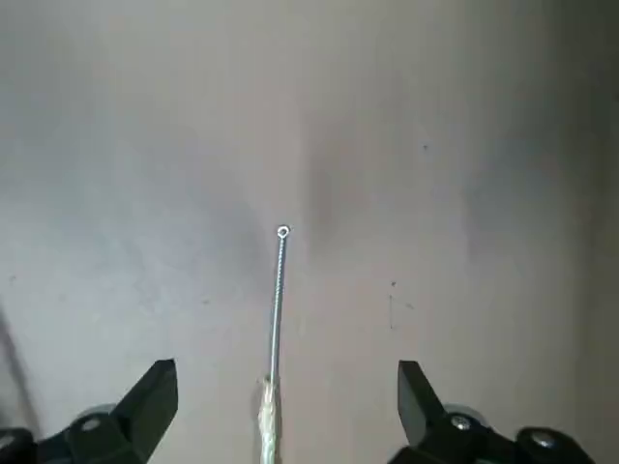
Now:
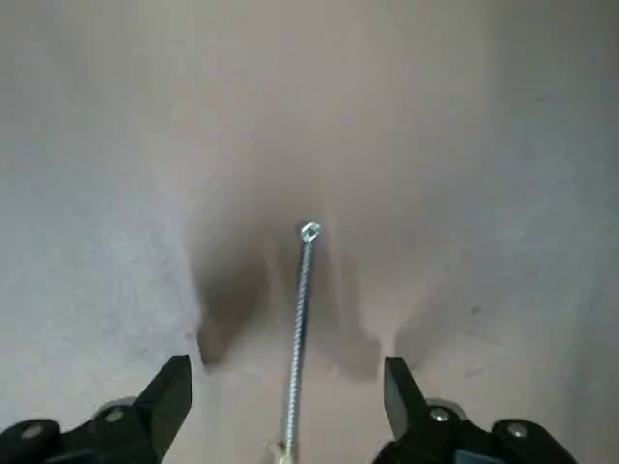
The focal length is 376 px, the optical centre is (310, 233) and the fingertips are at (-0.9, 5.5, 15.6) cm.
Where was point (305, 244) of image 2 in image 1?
[280, 238]
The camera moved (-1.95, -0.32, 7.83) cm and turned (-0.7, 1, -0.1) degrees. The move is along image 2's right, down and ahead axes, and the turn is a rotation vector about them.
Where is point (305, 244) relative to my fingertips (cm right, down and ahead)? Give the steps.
In image 1: (280, 238)
Lens distortion: small
Corrected for the turn = (280, 238) rotated by (0.7, -1, 0.1) degrees = (273, 233)
Shift in x = 273 - 305 = -32 px
Pixels from centre = 273 - 310 = -37 px
Depth = (focal length * move right - pixels from centre * move ahead) / shift = (376 * (-1.95) - (-37) * 7.83) / (-32) = (-733.2 - (-289.71)) / (-32) = -443.49 / (-32) = 13.9 cm
Right of the camera = (x - centre x) * depth / focal length = (305 - 310) * 13.9 / 376 = -0.2 cm
Down from the camera = (y - centre y) * depth / focal length = (244 - 233) * 13.9 / 376 = 0.4 cm
Offset = (right, down, depth) - fingertips = (-0.2, 0.4, 13.9) - (-0.9, 5.5, 15.6) = (0.7, -5.1, -1.7) cm
Is that point where the fingertips would close? no
